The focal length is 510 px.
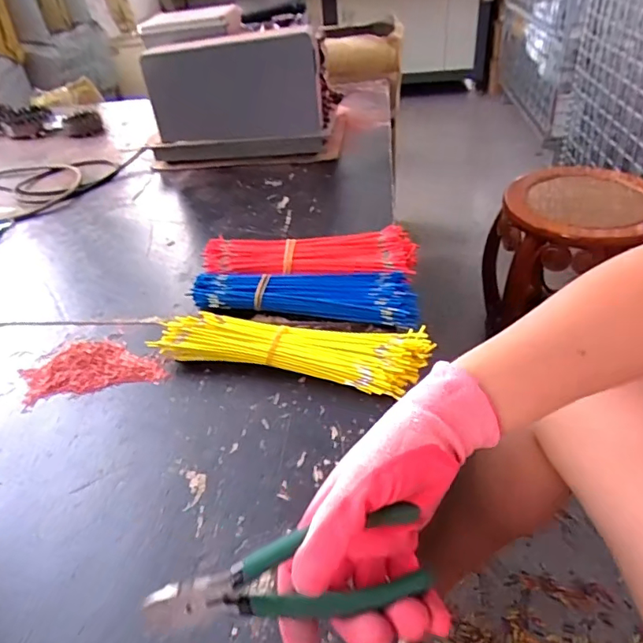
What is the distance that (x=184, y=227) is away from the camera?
29.64 inches

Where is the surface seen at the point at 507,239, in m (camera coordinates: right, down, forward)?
(0.384, -0.169, 1.052)

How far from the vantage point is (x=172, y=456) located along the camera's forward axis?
435 millimetres

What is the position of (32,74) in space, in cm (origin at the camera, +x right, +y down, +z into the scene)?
(-115.2, -98.6, 196.4)

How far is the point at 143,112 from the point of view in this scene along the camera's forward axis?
1.11 m

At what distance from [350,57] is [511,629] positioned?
1218 mm

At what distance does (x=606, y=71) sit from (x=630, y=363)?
47.91 inches

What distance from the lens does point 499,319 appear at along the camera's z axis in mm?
1228

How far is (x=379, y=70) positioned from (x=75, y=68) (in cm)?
151.4

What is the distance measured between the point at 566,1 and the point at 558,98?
0.985 feet

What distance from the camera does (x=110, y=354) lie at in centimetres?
53.3

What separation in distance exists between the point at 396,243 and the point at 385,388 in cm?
21.1

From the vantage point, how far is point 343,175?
85.2 centimetres

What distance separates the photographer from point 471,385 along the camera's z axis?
0.30 meters

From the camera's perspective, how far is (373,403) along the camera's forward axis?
456 millimetres

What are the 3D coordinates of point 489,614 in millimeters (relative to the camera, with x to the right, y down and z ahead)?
(267, 465, 835)

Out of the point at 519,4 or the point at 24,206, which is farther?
the point at 519,4

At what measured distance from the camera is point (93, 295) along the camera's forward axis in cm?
63.8

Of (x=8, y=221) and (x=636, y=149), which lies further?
(x=636, y=149)

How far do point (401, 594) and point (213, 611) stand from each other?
0.10 metres

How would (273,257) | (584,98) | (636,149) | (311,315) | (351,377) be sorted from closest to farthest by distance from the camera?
(351,377) < (311,315) < (273,257) < (636,149) < (584,98)

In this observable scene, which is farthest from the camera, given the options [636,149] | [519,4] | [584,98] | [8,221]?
[519,4]

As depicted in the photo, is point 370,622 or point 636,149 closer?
point 370,622
